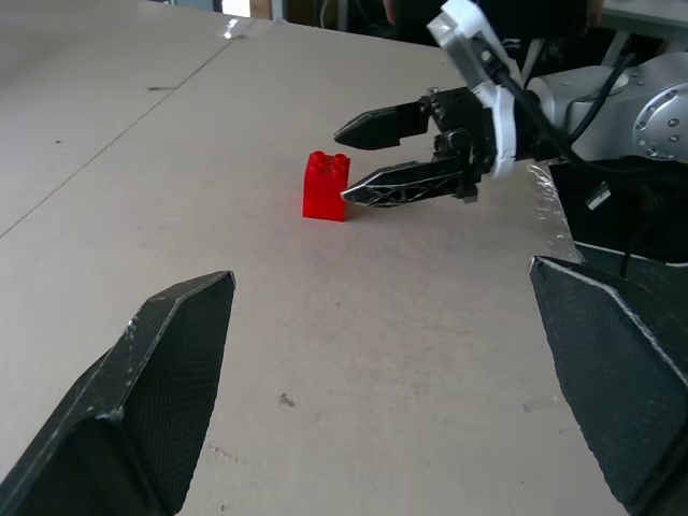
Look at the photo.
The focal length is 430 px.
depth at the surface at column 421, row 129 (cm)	32
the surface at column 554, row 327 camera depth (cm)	9
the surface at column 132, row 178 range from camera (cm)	34
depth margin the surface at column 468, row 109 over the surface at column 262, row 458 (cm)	7
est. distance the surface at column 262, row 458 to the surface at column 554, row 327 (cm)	15
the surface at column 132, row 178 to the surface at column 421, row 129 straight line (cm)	23
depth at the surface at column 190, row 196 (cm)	33
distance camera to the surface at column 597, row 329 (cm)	8
